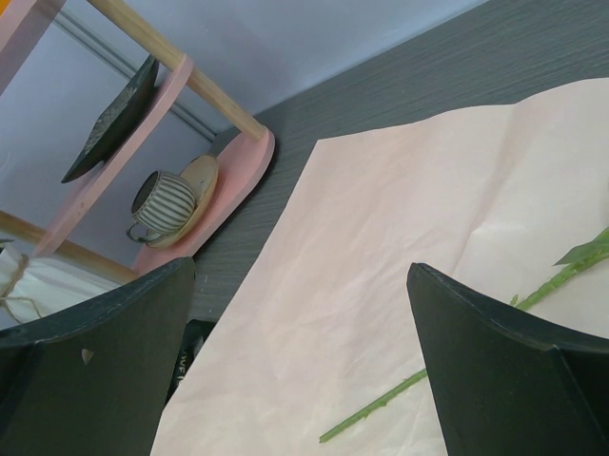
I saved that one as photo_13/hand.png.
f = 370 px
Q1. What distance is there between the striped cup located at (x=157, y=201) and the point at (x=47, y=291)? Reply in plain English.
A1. They're about 7.8 inches apart.

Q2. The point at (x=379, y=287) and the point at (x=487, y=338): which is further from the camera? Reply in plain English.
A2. It would be the point at (x=379, y=287).

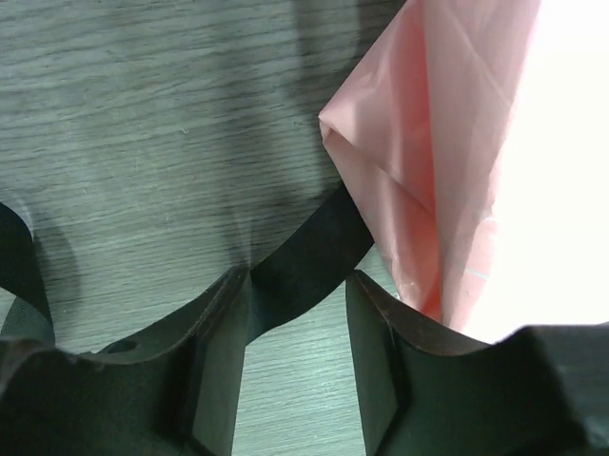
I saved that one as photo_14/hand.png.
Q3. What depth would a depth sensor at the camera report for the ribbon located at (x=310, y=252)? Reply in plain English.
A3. Roughly 5.8 inches from the viewpoint.

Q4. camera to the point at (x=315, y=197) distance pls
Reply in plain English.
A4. Maybe 5.5 inches.

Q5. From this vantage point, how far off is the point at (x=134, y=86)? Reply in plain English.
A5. I'd say 4.5 inches.

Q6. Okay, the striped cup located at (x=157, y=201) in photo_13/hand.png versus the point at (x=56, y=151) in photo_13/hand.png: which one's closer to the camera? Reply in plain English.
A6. Should be the striped cup located at (x=157, y=201) in photo_13/hand.png.

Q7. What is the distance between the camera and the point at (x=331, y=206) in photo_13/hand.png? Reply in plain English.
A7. Somewhere near 17.4 inches.

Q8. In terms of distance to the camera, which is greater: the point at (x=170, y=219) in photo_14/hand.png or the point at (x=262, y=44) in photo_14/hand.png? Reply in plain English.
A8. It would be the point at (x=170, y=219) in photo_14/hand.png.

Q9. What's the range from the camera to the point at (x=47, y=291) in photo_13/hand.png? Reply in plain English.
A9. Approximately 16.6 inches.

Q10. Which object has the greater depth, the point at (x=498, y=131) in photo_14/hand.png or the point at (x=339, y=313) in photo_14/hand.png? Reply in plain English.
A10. That's the point at (x=339, y=313) in photo_14/hand.png.

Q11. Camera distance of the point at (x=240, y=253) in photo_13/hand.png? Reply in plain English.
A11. Its depth is about 20.9 inches.

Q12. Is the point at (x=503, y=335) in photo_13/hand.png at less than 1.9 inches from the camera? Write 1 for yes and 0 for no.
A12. 0

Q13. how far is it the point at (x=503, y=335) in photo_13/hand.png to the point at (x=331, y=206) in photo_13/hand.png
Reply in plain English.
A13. roughly 14.4 inches

